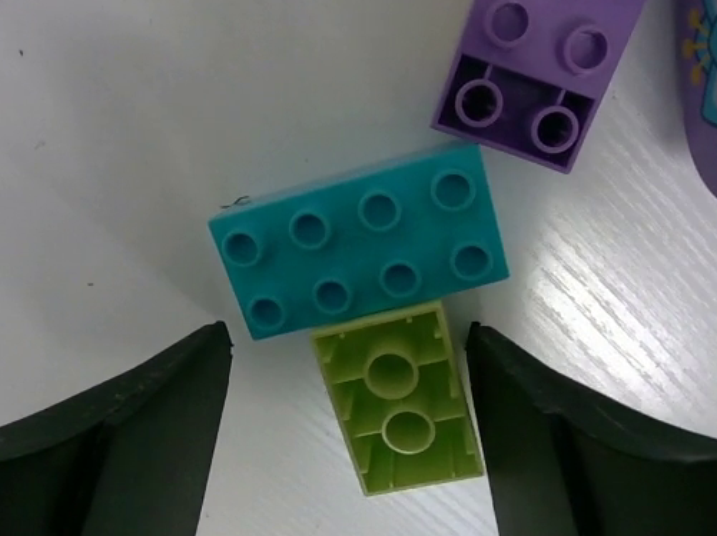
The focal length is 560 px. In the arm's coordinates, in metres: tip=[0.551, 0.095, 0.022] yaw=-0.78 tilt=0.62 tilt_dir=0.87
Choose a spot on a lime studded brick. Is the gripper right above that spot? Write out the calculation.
Lime studded brick: at (389, 372)
Going straight down, the gripper lands at: (346, 336)
Offset right in the picture ≈ 0.011 m
Offset up in the picture ≈ -0.004 m
Picture right, in the arm's axes = (cos(yaw), sin(yaw)) = (cos(-0.78), sin(-0.78)) = (0.711, -0.703)
Picture up, in the arm's axes = (-sin(yaw), cos(yaw)) = (0.703, 0.711)
Move = offset right * picture right + offset up * picture up = 0.011 * (0.711, -0.703) + (-0.004) * (0.703, 0.711) = (0.005, -0.011) m
Goal = tip + move = (0.551, 0.095) + (0.005, -0.011) = (0.556, 0.084) m
Length of the move = sqrt(0.005^2 + (-0.011)^2) = 0.012 m
Lined up (within 0.02 m)? 0.012 < 0.02, so yes
